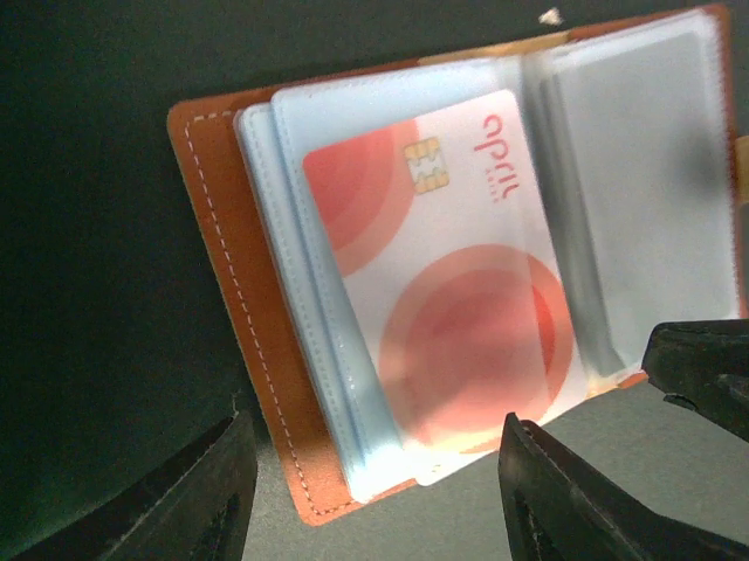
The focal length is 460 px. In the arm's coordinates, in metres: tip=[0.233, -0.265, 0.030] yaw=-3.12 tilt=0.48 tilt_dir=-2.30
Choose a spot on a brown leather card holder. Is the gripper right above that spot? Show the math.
Brown leather card holder: pixel (222, 234)
Where the gripper would land: (360, 419)
Offset right in the image: about -0.029 m
Offset up in the image: about 0.044 m
Image right, in the arm's axes = (cos(yaw), sin(yaw)) = (cos(-3.12), sin(-3.12)) = (-1.000, -0.022)
Image up, in the arm's axes = (-sin(yaw), cos(yaw)) = (0.022, -1.000)
Move = offset right * image right + offset up * image up = -0.029 * (-1.000, -0.022) + 0.044 * (0.022, -1.000) = (0.030, -0.043) m
New position = tip + move = (0.233, -0.265) + (0.030, -0.043) = (0.263, -0.308) m
Distance to move = sqrt(0.030^2 + (-0.043)^2) = 0.052 m
Lined up (within 0.02 m)? 0.052 >= 0.02, so no
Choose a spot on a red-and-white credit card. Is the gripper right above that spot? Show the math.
Red-and-white credit card: pixel (457, 292)
Where the gripper would land: (360, 419)
Offset right in the image: about 0.024 m
Offset up in the image: about 0.029 m
Image right, in the arm's axes = (cos(yaw), sin(yaw)) = (cos(-3.12), sin(-3.12)) = (-1.000, -0.022)
Image up, in the arm's axes = (-sin(yaw), cos(yaw)) = (0.022, -1.000)
Move = offset right * image right + offset up * image up = 0.024 * (-1.000, -0.022) + 0.029 * (0.022, -1.000) = (-0.023, -0.030) m
New position = tip + move = (0.233, -0.265) + (-0.023, -0.030) = (0.210, -0.295) m
Distance to move = sqrt((-0.023)^2 + (-0.030)^2) = 0.038 m
Lined up (within 0.02 m)? 0.038 >= 0.02, so no
